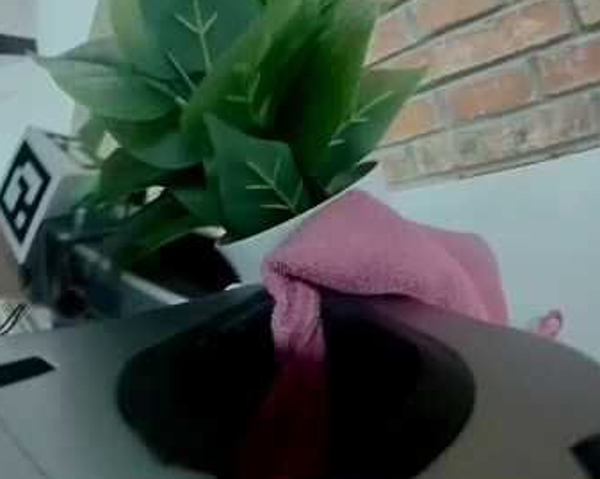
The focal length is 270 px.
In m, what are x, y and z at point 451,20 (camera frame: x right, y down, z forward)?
(0.187, -0.249, 0.222)

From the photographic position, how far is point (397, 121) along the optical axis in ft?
1.114

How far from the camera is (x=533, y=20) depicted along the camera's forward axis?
170 millimetres

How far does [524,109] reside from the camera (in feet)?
0.769

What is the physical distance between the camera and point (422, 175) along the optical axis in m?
0.362

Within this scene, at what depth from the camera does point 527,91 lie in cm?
22.0

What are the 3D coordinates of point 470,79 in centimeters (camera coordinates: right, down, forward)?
(21.3, -18.2, 25.2)

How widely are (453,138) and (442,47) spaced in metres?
0.120

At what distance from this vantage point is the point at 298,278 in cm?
9.7

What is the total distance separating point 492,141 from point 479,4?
170 millimetres

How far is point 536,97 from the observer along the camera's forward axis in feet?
0.715

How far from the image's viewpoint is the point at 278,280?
9.9 cm

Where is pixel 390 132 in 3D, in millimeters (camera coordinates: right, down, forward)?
(134, -150, 355)

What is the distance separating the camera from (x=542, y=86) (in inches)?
8.16

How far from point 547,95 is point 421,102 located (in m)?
0.159

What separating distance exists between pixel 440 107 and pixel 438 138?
4.2cm

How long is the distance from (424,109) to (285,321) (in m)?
0.334

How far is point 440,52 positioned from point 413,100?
73 millimetres
